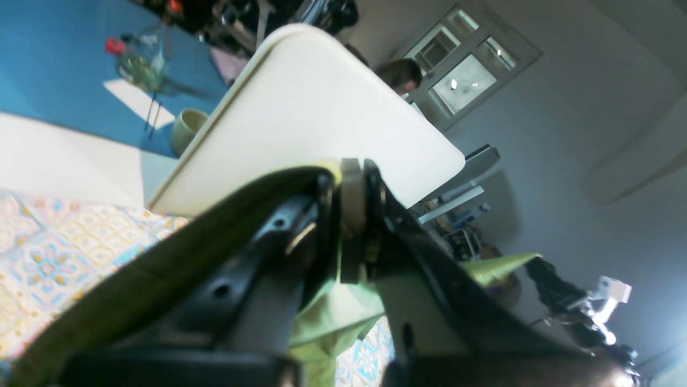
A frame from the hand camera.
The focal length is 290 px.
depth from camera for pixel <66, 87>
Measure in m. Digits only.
0.579
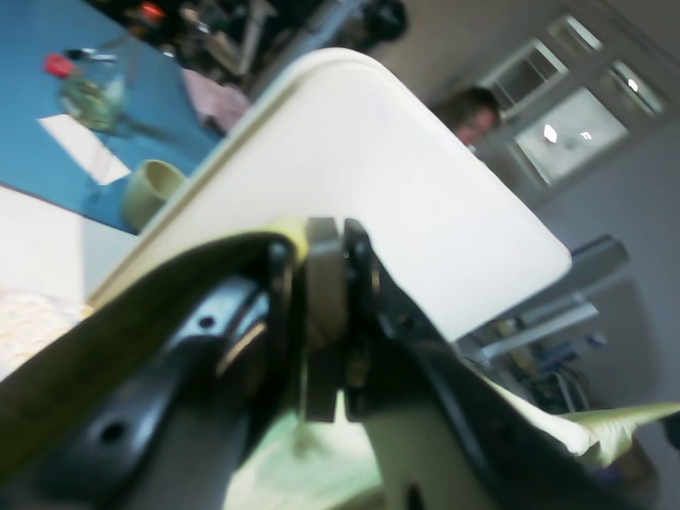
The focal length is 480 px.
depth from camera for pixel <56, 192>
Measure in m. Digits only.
0.664
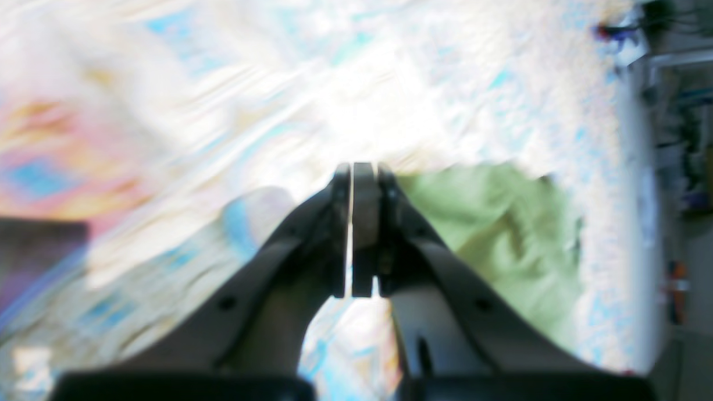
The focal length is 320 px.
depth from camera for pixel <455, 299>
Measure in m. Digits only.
0.064
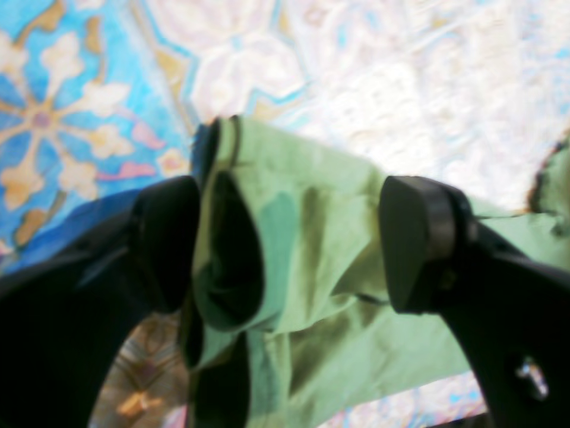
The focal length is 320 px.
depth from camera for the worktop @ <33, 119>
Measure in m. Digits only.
0.125
